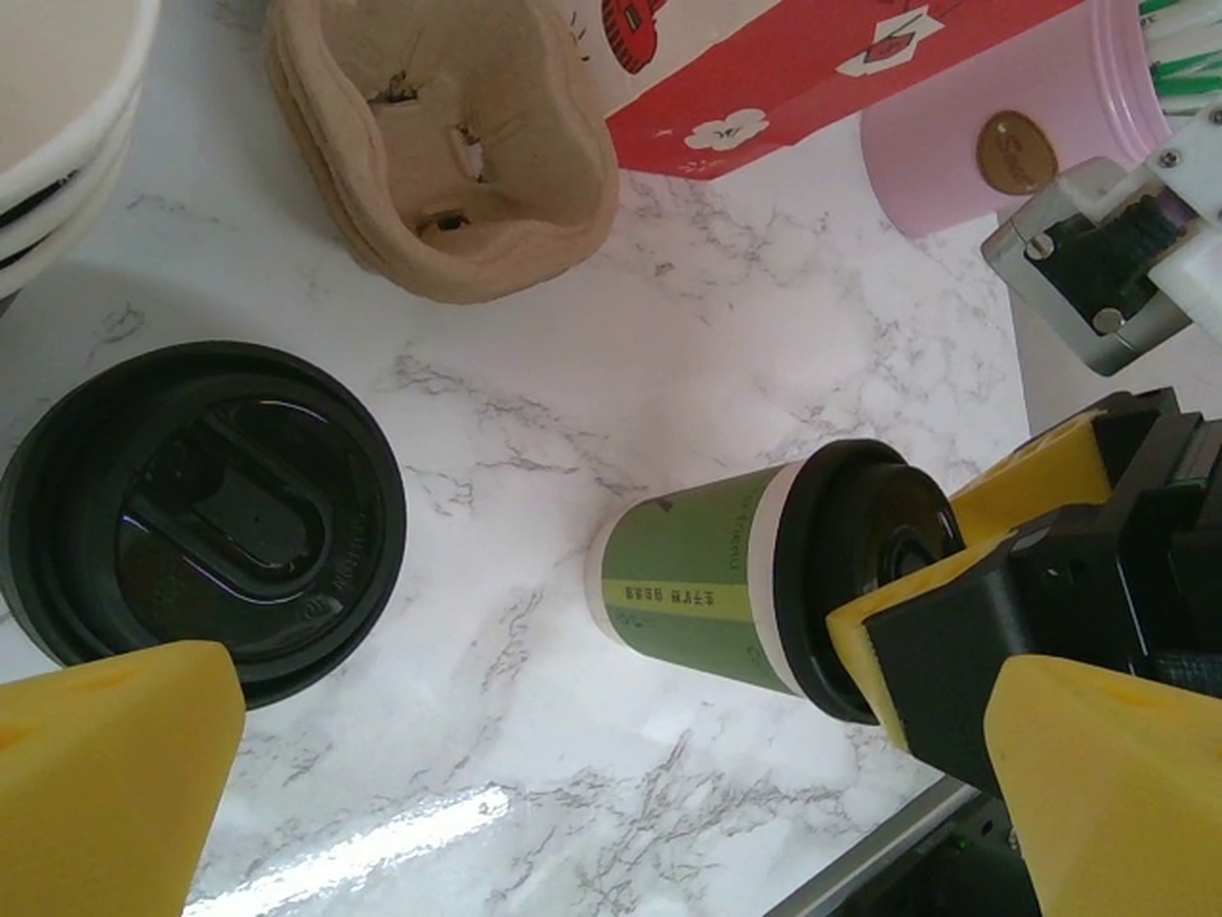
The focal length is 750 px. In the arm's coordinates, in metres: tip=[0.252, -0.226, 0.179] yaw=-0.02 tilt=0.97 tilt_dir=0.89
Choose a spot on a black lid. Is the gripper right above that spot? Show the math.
Black lid: pixel (210, 495)
Where the gripper would land: (309, 641)
Offset right in the image ≈ -0.026 m
Offset up in the image ≈ 0.032 m
Image right, in the arm's axes = (cos(yaw), sin(yaw)) = (cos(-0.02), sin(-0.02)) = (1.000, -0.020)
Image up, in the arm's axes = (-sin(yaw), cos(yaw)) = (0.020, 1.000)
Move = offset right × image right + offset up × image up = -0.026 × (1.000, -0.020) + 0.032 × (0.020, 1.000) = (-0.025, 0.033) m
Target = tip + move = (0.252, -0.226) + (-0.025, 0.033) = (0.227, -0.193) m
Distance to move = √((-0.025)² + 0.033²) = 0.041 m
Lined up (within 0.02 m)? 0.041 ≥ 0.02, so no
